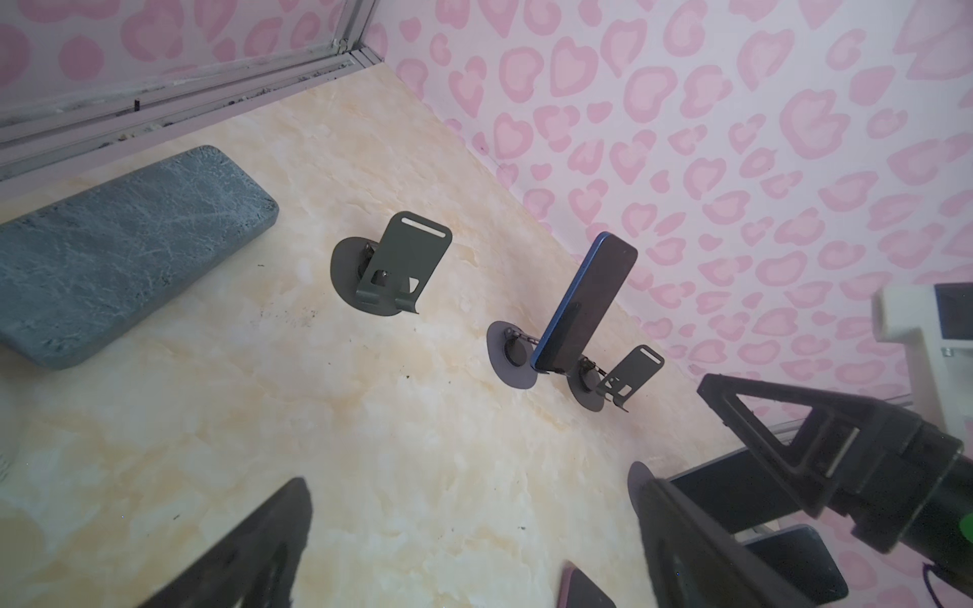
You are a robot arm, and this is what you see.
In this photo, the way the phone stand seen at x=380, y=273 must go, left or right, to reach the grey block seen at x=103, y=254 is left.
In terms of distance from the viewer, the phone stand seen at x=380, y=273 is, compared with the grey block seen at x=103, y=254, farther.
